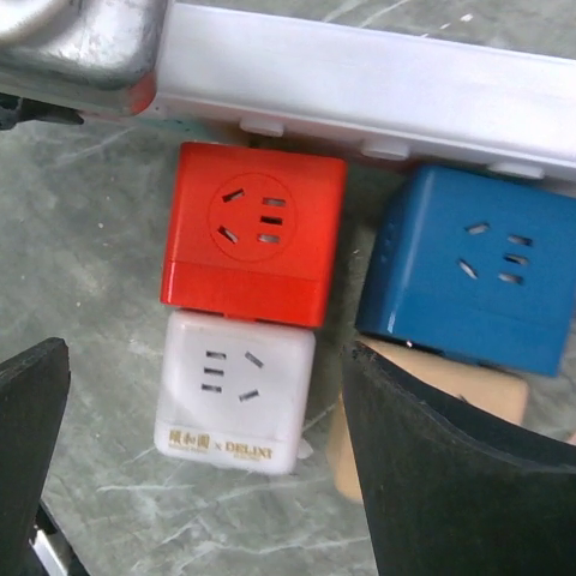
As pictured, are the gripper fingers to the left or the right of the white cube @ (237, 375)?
Left
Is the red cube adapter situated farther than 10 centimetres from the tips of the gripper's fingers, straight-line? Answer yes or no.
No
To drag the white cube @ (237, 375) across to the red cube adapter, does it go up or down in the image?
Up
